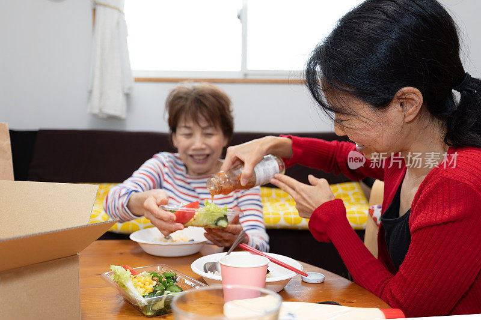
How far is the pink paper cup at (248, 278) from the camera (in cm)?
67.0
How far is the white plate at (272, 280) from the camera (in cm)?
88.8
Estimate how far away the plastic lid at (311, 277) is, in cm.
89.4
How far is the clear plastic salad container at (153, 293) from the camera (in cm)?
69.5
